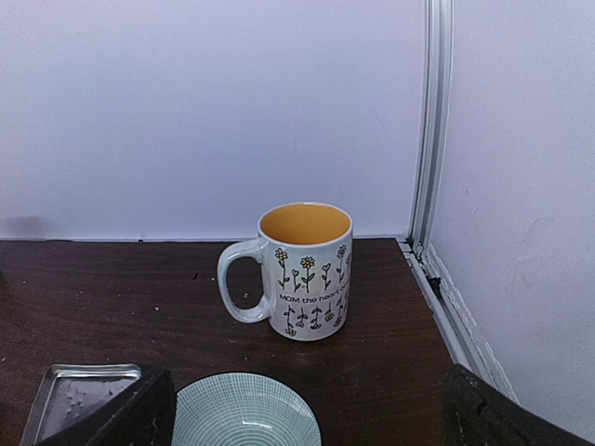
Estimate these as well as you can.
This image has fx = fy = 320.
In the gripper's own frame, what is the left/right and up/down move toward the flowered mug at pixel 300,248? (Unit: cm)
0.3 to the left, then 3.3 down
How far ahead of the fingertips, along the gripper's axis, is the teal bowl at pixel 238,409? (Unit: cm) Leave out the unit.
6.9
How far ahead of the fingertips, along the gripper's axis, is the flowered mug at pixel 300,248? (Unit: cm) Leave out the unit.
15.7
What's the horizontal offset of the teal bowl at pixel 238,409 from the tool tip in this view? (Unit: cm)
5.0 to the left
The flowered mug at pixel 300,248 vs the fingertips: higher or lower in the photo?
higher
